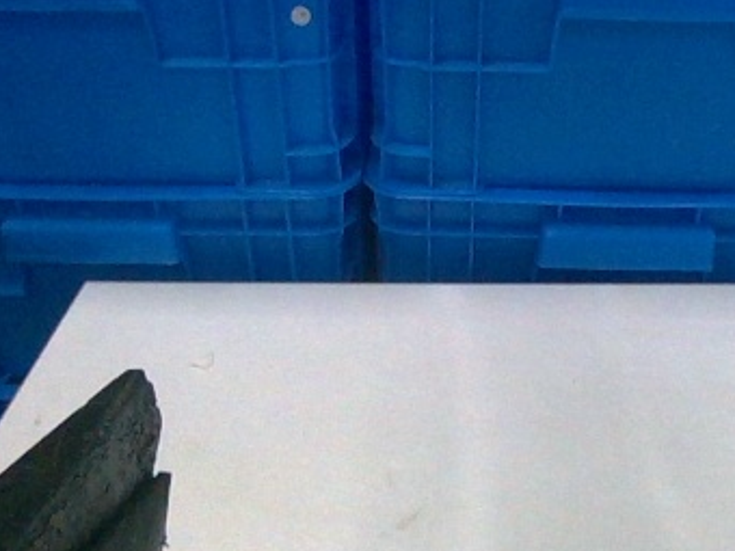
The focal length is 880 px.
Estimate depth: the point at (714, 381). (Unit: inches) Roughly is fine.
18 inches

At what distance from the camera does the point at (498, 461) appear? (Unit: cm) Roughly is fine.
42 centimeters

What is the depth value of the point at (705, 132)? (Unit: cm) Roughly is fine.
48 centimeters

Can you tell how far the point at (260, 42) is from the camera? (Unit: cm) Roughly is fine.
47 centimeters

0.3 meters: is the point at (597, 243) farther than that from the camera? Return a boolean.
true

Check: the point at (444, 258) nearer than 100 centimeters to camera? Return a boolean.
true

